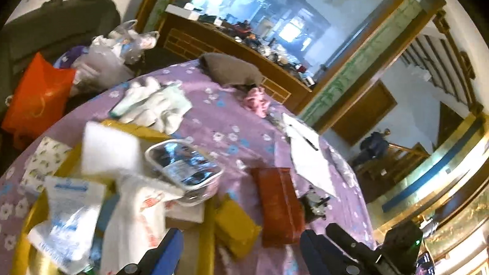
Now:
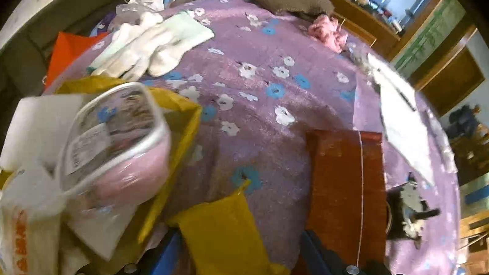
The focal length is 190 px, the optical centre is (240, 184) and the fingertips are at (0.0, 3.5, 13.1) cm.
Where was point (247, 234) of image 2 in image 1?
[245, 218]
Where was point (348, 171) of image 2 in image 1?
[277, 188]
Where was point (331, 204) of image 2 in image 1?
[272, 204]
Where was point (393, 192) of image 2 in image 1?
[302, 196]
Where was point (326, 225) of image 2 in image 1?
[272, 214]
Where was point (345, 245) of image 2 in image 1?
[284, 223]
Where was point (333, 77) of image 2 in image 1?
[261, 137]
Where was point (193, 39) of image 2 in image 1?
[182, 109]
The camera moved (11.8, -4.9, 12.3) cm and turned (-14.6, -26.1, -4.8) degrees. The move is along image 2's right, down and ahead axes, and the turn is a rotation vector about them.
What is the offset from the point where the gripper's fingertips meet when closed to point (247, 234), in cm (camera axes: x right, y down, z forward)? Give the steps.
Match in image 1: (245, 218)
Lens distortion: small
Corrected for the turn = (245, 218) rotated by (14.6, 26.1, 4.8) degrees = (338, 174)
Parallax in x = 338 - 247 = 91 px
Pixels from centre = 338 - 240 = 98 px
Depth = (focal length · move right - pixels from centre · move ahead) / parallax = (190 · 11.8 - 98 · 12.3) / 91 = (2242 - 1205.4) / 91 = 1036.6 / 91 = 11.4 cm
Right of the camera = (x - centre x) · depth / focal length = (247 - 240) · 11.4 / 190 = 0.4 cm
Down from the camera = (y - centre y) · depth / focal length = (234 - 184) · 11.4 / 190 = 3.0 cm
From the fingertips = (right, down, depth) - fingertips = (0.4, 3.0, 11.4) - (0.0, 3.5, 13.1) = (0.4, -0.5, -1.7) cm
Between the fingers? yes
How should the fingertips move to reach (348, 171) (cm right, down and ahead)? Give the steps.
Match in image 1: (277, 188)
Lens distortion: too large to triangulate
Depth ≈ 14.5 cm
Right of the camera ≈ 9.3 cm
Down from the camera ≈ -1.2 cm
From the fingertips = (right, down, depth) - fingertips = (9.3, -1.2, 14.5) - (0.0, 3.5, 13.1) = (9.3, -4.7, 1.4) cm
Between the fingers? no
